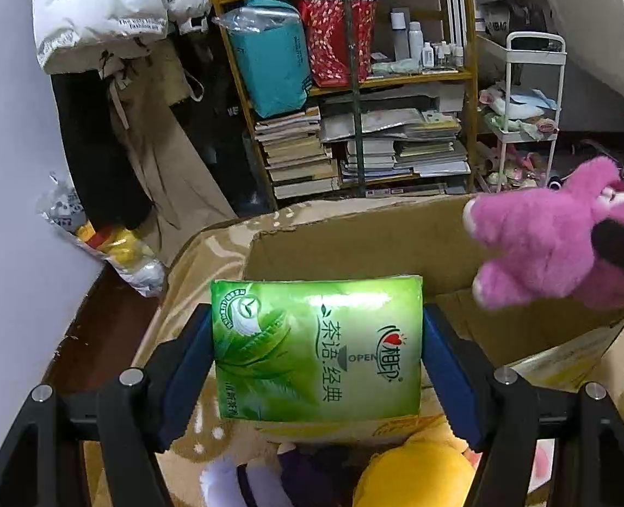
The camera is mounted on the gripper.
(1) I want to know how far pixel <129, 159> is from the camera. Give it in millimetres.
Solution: Close to 789 millimetres.
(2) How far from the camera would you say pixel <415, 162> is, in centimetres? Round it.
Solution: Pixel <415, 162> sits about 102 centimetres away.
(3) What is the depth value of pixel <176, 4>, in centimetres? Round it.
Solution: 57 centimetres or so.
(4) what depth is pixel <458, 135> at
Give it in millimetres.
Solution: Around 997 millimetres.
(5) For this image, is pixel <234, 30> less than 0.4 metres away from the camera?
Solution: No.
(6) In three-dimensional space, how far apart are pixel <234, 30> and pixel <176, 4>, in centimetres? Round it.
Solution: Best guess: 17 centimetres.
